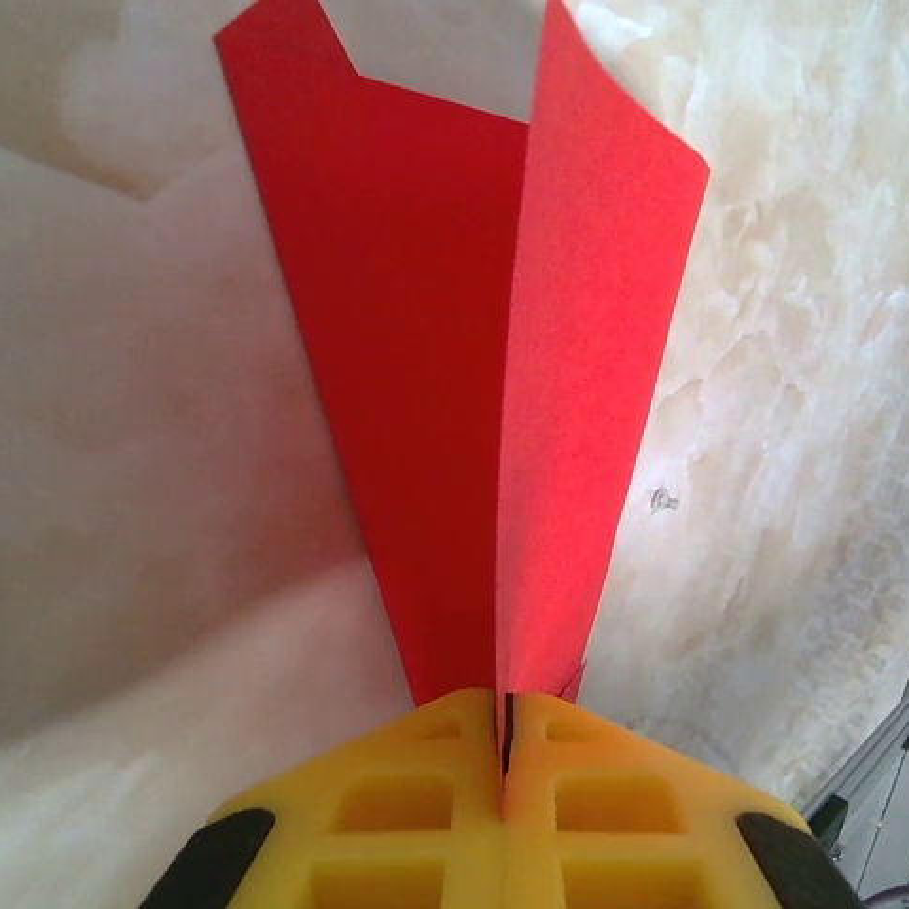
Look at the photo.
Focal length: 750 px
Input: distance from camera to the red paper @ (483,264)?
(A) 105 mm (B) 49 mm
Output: (A) 105 mm
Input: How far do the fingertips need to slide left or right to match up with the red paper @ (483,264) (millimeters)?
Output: Left by 3 mm.
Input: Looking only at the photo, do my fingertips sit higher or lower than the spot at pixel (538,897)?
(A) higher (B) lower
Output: (A) higher
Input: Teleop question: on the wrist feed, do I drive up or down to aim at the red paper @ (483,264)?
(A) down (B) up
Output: (B) up
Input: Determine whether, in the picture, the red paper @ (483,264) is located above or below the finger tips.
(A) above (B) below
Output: (A) above
